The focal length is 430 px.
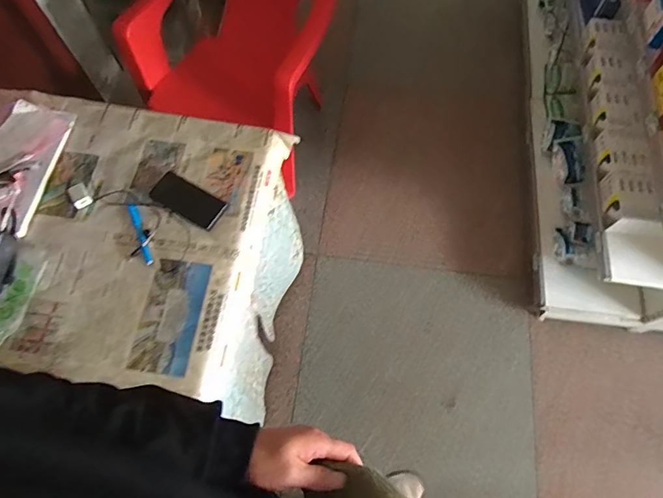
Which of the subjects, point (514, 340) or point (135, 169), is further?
point (514, 340)

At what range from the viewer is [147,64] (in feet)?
4.618

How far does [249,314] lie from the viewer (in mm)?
954

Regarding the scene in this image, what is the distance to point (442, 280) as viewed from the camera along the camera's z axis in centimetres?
153.1

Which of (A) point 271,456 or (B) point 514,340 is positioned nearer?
(A) point 271,456

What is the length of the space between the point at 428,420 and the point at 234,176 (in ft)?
3.212

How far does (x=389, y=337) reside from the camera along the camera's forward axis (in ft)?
4.819

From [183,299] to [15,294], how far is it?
317 millimetres

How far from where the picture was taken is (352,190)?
1.660 metres

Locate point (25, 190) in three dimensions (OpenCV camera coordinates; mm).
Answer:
(-622, -120, 880)

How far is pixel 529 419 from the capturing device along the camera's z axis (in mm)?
1385

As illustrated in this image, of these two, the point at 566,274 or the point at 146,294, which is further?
the point at 566,274

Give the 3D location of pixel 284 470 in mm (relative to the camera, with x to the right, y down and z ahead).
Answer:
(-45, 211, 412)

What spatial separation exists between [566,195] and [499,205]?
22.1 cm

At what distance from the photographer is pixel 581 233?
141.5cm

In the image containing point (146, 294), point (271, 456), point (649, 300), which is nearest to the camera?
point (271, 456)

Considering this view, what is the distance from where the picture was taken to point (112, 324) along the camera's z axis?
807 millimetres

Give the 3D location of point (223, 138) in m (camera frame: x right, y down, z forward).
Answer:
(-0.238, -0.242, 0.950)

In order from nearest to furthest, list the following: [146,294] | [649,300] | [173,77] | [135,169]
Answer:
1. [146,294]
2. [135,169]
3. [649,300]
4. [173,77]

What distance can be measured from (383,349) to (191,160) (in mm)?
880

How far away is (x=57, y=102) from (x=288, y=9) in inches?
36.72

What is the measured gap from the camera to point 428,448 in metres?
1.348

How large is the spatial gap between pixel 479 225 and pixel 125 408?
1.440 meters
